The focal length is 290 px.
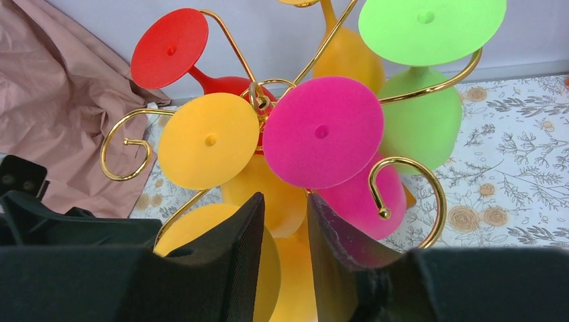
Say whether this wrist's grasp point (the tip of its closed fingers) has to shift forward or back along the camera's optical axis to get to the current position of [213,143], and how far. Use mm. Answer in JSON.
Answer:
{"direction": "forward", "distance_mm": 49}

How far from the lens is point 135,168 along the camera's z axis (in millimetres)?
663

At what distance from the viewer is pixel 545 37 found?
435 mm

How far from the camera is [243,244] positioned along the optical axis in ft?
0.29

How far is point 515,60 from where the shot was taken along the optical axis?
1.571ft

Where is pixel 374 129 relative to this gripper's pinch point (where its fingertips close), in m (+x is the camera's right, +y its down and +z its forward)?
(0.048, -0.037, 0.008)

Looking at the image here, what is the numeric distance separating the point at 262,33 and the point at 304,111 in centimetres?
36.9

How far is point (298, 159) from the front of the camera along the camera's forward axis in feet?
0.55

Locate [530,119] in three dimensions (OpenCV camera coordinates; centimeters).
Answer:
(37.1, -6.9, 43.8)

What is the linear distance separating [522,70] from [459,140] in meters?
0.16

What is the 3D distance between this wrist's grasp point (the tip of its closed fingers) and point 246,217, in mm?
41

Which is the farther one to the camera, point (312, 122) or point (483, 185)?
point (483, 185)

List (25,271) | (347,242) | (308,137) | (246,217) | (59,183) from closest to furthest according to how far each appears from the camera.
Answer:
(25,271) < (347,242) < (246,217) < (308,137) < (59,183)

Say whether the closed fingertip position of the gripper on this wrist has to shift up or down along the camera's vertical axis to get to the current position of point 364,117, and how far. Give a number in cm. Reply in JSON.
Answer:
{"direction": "up", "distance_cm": 4.5}

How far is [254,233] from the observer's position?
0.11 metres

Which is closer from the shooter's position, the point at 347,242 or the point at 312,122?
the point at 347,242

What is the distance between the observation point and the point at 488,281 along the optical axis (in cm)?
3.1

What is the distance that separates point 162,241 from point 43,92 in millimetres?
547

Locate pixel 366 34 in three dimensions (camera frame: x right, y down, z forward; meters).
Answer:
(0.047, -0.077, 0.172)

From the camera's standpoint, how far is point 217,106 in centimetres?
20.6

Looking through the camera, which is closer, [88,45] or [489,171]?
[489,171]

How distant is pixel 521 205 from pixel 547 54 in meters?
0.26

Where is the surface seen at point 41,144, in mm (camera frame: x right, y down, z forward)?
(-477, -38, 555)

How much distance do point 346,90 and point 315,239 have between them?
9.6cm

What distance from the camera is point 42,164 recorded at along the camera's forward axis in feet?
1.86

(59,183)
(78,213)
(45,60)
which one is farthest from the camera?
(59,183)

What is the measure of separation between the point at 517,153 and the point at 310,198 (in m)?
0.44
